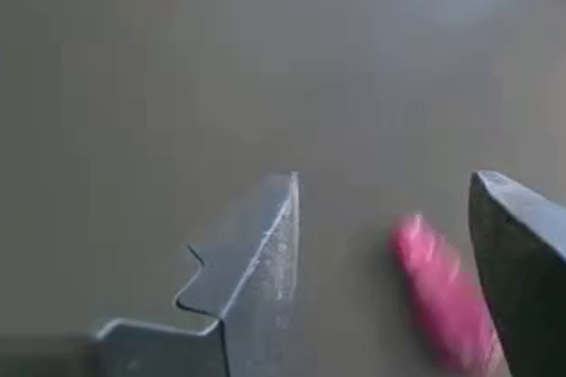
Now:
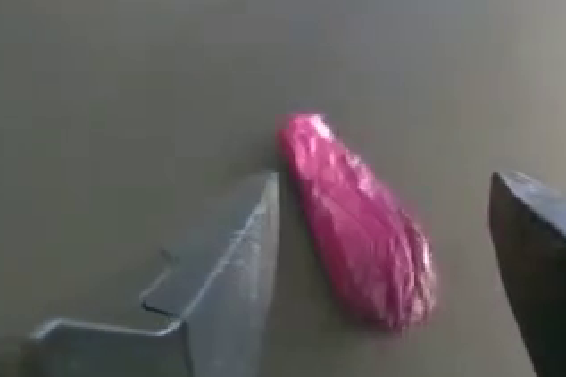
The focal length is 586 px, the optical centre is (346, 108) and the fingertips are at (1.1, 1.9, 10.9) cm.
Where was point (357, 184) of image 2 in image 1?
[454, 269]
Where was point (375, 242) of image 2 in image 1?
[466, 311]
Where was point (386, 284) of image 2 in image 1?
[473, 343]
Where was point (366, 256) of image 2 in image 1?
[459, 323]
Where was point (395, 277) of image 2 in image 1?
[480, 337]
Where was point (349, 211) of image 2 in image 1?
[441, 294]
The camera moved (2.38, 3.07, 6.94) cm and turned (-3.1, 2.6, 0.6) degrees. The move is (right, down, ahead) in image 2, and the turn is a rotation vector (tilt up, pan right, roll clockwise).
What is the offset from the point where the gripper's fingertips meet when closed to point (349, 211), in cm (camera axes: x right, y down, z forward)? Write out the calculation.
In image 1: (441, 294)
Lens distortion: small
With the camera's turn undone = (441, 294) rotated by (3.1, -2.6, -0.6) degrees = (414, 258)
Disparity in x = 414 - 349 = 65 px
Pixels from centre = 414 - 346 = 68 px
Depth = (focal length * move right - pixels from centre * move ahead) / disparity = (586 * 2.38 - 68 * 6.94) / 65 = (1394.68 - 471.92) / 65 = 922.76 / 65 = 14.2 cm
Right of the camera = (x - centre x) * depth / focal length = (349 - 346) * 14.2 / 586 = 0.1 cm
Down from the camera = (y - centre y) * depth / focal length = (211 - 108) * 14.2 / 586 = 2.5 cm
Offset = (right, down, depth) - fingertips = (0.1, 2.5, 14.2) - (1.1, 1.9, 10.9) = (-1.0, 0.6, 3.3) cm
Is that point where the fingertips would close? no
